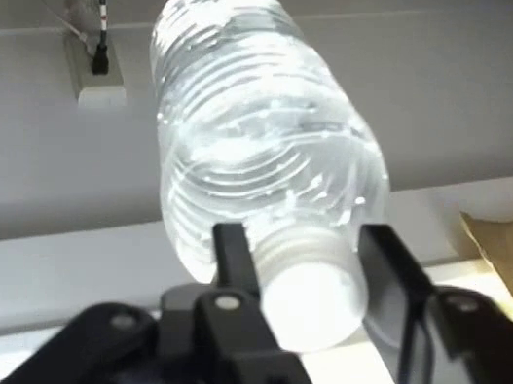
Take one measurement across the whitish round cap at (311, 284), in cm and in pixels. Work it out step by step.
True size ≈ 2.8 cm
Opposite edges: (302, 226), (322, 349)
Size in pixels = √((322 − 302)² + (349 − 226)²) = 125 px
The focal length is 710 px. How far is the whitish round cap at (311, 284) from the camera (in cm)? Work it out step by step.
Distance from the camera = focal length × true size / size in pixels = 710 × 2.8 / 125 = 15.9 cm
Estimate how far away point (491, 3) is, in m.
1.498
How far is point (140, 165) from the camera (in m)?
0.920
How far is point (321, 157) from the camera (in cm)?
17.8
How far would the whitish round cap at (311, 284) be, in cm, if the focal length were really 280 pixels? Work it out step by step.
Distance from the camera = focal length × true size / size in pixels = 280 × 2.8 / 125 = 6.3 cm
